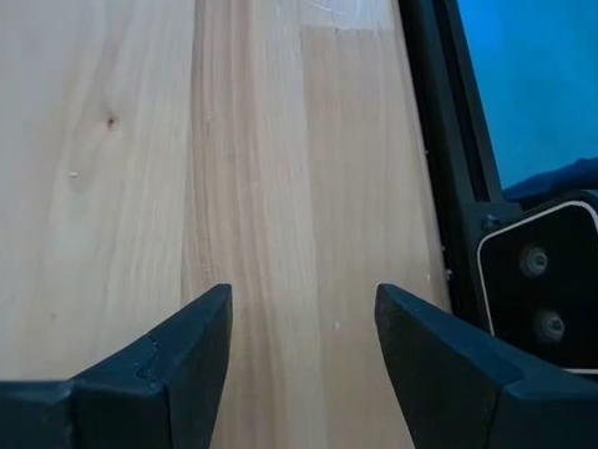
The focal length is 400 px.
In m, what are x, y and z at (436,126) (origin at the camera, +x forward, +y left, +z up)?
(0.177, -0.058, 0.041)

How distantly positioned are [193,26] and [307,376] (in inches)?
5.92

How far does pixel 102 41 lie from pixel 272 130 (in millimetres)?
81

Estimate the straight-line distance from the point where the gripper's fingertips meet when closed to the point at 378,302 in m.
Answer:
0.020

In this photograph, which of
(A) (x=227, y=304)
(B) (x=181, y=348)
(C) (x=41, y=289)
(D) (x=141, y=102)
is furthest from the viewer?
(D) (x=141, y=102)

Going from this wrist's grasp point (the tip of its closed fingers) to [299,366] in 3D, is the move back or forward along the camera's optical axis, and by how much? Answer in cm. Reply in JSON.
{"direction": "forward", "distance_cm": 2.3}

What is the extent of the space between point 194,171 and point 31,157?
0.196 ft

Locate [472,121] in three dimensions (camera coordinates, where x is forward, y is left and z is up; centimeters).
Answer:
(17.7, -7.3, 4.3)

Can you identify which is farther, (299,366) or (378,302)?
(299,366)

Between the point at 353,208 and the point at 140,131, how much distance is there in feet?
0.286

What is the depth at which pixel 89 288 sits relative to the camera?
12.8cm

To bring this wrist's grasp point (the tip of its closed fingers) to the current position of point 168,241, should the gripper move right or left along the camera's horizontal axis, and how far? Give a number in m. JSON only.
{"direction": "left", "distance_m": 0.047}

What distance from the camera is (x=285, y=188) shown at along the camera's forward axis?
0.155 metres

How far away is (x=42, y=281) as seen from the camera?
0.413ft

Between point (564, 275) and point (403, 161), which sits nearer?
point (564, 275)

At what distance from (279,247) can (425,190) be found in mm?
65

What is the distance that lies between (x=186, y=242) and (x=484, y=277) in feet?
0.333

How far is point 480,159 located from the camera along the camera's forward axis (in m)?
0.171

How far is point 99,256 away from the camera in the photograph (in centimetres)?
13.2

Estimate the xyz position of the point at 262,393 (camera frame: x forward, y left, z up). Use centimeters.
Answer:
(12.8, 1.2, -5.4)

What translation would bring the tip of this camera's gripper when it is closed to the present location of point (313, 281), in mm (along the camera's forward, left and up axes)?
(34, -4, 0)

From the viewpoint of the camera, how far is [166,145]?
0.496 feet

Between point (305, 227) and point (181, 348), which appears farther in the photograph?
point (305, 227)

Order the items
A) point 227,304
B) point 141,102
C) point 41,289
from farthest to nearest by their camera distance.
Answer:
point 141,102
point 41,289
point 227,304

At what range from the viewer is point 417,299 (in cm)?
9.7

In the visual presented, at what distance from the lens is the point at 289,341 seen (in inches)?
5.32

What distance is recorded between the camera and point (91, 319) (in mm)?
125
